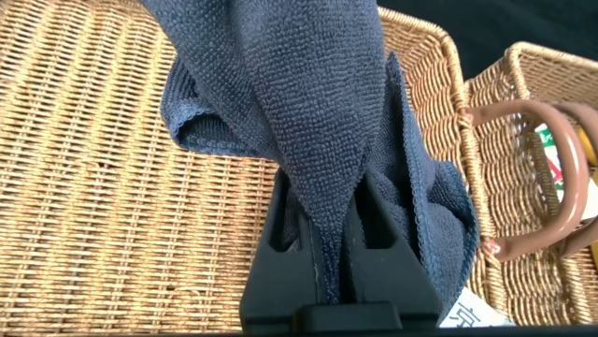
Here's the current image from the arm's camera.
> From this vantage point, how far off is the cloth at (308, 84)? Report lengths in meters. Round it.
~0.08 m.
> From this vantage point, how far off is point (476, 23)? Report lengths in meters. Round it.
~0.39 m.
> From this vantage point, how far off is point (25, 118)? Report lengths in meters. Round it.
~0.21 m.
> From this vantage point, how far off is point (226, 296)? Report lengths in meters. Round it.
~0.21 m.
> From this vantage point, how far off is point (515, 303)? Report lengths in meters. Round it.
~0.26 m.
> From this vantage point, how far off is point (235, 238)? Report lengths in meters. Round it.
~0.23 m.
